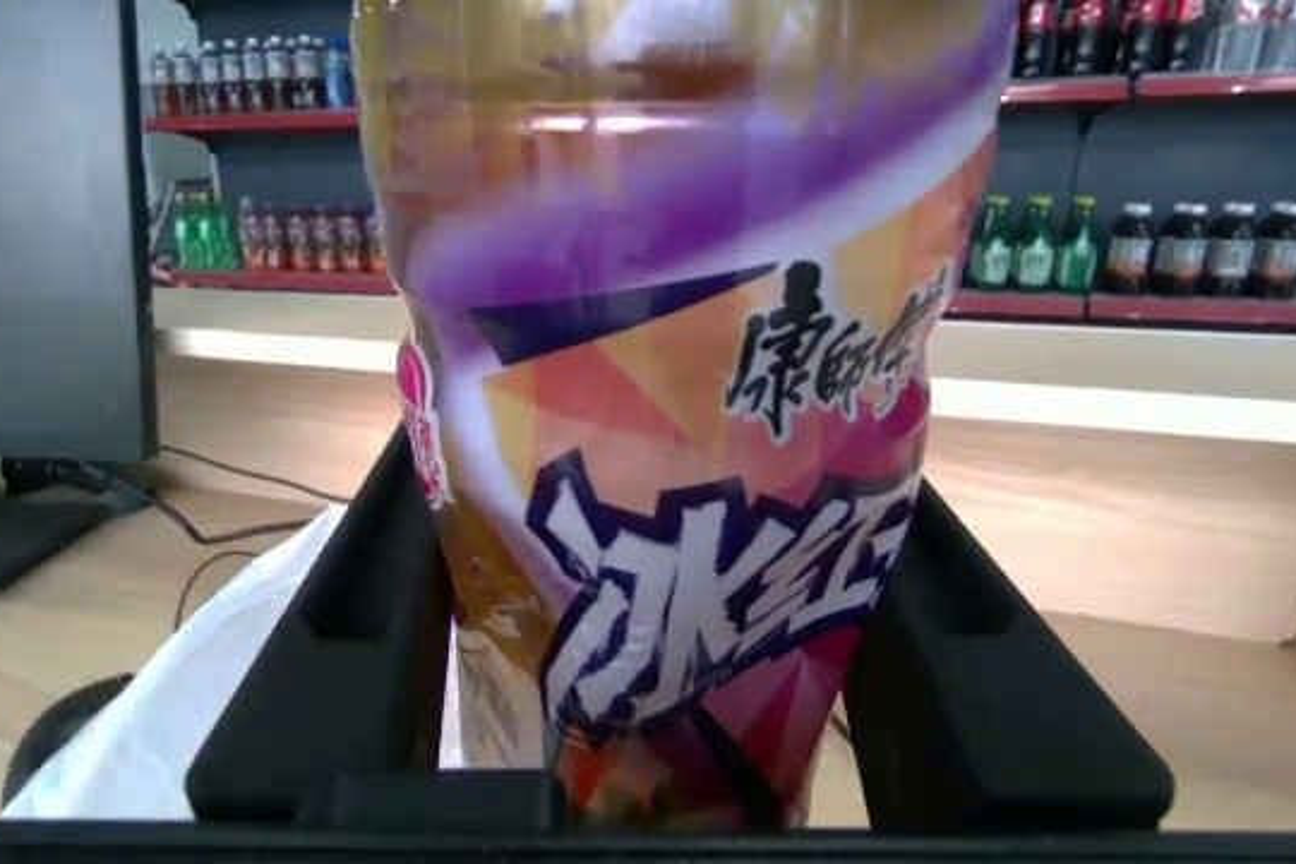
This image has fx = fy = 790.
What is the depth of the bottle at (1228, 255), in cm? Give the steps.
Actual size ≈ 16.5 cm
Opposite edges: (1219, 296), (1242, 202)
Size in pixels = sqrt((1242 - 1219)^2 + (296 - 202)^2) = 97 px
Distance = focal length * actual size / size in pixels = 790 * 16.5 / 97 = 134.4 cm
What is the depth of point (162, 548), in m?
0.591
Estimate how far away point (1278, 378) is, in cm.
35.2
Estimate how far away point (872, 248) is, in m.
0.063
